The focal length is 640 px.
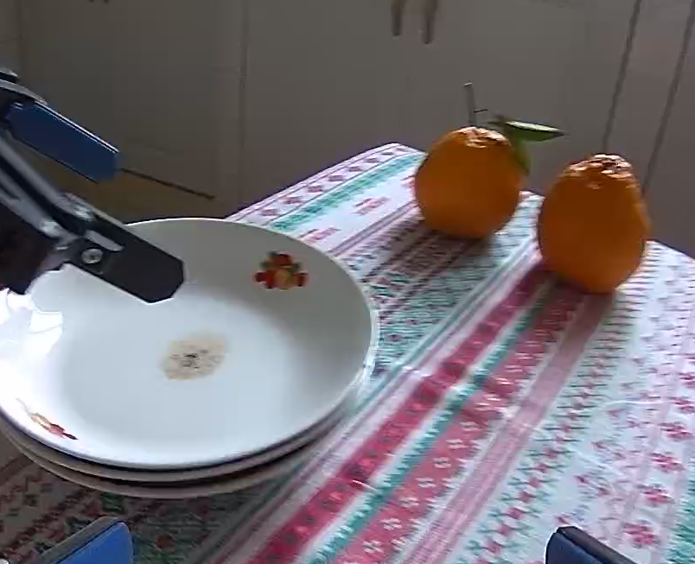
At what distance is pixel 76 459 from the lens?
207 mm

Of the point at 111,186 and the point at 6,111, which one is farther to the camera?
the point at 111,186

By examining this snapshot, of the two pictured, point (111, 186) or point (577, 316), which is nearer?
point (577, 316)

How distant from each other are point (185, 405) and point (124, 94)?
56.63 inches

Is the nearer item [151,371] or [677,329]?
[151,371]

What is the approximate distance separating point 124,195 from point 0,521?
1.541 m

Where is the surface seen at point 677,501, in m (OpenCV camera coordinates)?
(0.163, 0.102, 0.273)

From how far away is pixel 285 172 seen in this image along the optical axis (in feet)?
4.504

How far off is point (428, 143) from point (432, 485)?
38.31 inches

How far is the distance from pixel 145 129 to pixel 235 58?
0.364m

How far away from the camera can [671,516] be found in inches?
10.42

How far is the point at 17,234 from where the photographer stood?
143 mm

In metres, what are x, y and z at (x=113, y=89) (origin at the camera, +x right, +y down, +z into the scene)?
(-0.590, -0.510, 1.529)

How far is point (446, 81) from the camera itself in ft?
3.611

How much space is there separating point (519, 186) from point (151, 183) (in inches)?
51.71

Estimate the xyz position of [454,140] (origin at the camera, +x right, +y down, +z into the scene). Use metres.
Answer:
(0.074, -0.101, 0.441)

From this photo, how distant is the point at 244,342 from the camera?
1.023 feet

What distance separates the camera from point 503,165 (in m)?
0.435

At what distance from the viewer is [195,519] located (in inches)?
9.50

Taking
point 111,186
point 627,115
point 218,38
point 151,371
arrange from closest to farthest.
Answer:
point 151,371 → point 627,115 → point 218,38 → point 111,186

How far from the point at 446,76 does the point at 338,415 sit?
968 millimetres

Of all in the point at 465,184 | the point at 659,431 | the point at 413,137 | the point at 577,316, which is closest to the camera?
the point at 659,431

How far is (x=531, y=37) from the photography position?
3.236 ft
